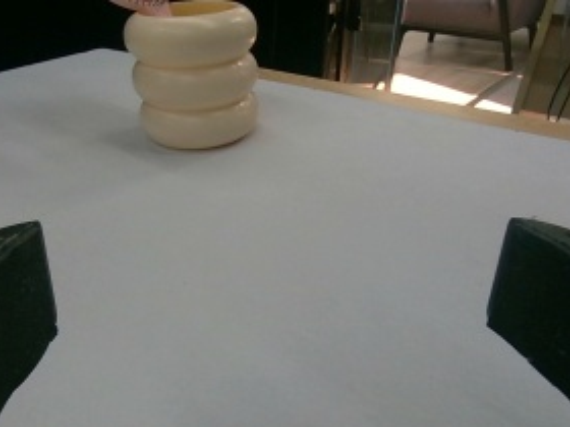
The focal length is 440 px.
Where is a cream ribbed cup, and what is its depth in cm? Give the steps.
Position in the image: (192, 74)
Edge pixels: (133, 75), (257, 75)
Span in the image = 257 − 133 = 124 px
True span ≈ 9.8 cm
Distance from the camera = focal length × true span ÷ span in the image = 440 × 9.8 ÷ 124 = 34.8 cm
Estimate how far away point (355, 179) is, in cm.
31.2
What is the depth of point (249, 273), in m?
0.233
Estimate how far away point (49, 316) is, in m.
0.088
